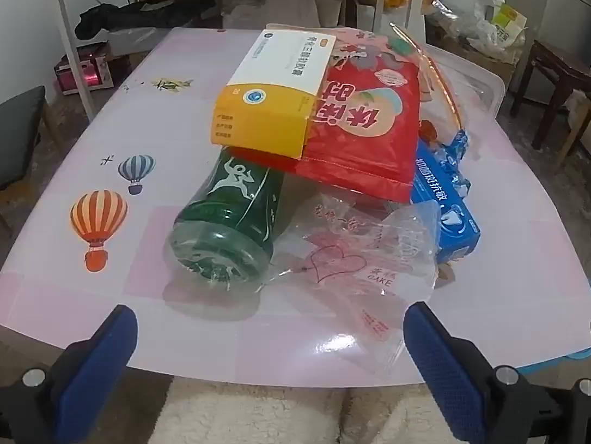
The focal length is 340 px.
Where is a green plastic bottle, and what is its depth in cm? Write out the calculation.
Pixel: (229, 218)
Opposite edges: (186, 205), (272, 237)
Size in pixels = sqrt((272 - 186)^2 + (237 - 205)^2) = 92 px
Actual size: about 6.1 cm
Depth = focal length * actual size / size in pixels = 340 * 6.1 / 92 = 22.5 cm
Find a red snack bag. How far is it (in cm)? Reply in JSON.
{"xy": [365, 125], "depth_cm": 25.0}
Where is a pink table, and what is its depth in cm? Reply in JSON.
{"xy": [215, 349], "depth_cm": 20.8}
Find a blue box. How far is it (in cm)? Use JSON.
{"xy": [447, 207], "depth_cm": 22.4}
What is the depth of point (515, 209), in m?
0.291
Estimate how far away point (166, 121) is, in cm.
39.3
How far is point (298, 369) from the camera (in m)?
0.199
